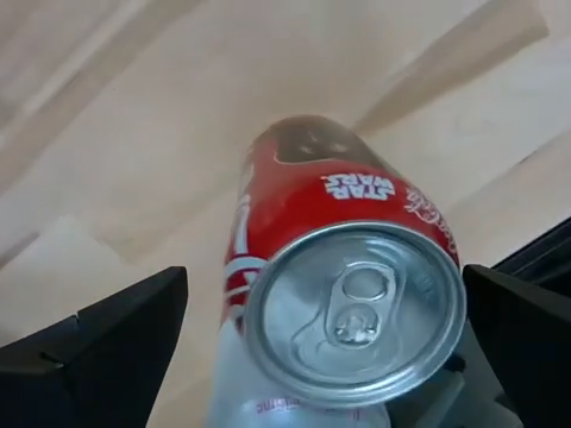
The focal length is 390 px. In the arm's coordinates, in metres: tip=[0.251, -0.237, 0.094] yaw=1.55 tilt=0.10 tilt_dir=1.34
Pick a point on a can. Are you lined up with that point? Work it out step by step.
Can: pixel (344, 289)
Going straight down, the gripper lands at: (328, 284)
Gap right in the picture: about 0.001 m
Gap up in the picture: about 0.008 m
Picture right, in the arm's axes = (cos(yaw), sin(yaw)) = (cos(1.55), sin(1.55)) = (0.021, 1.000)
Picture up, in the arm's axes = (-sin(yaw), cos(yaw)) = (-1.000, 0.021)
Move = gap right * picture right + gap up * picture up = 0.001 * (0.021, 1.000) + 0.008 * (-1.000, 0.021) = (-0.008, 0.001) m
New position = tip + move = (0.251, -0.237) + (-0.008, 0.001) = (0.243, -0.236) m
Length of the move = sqrt((-0.008)^2 + 0.001^2) = 0.008 m
Lined up (within 0.02 m)? 0.008 < 0.02, so yes
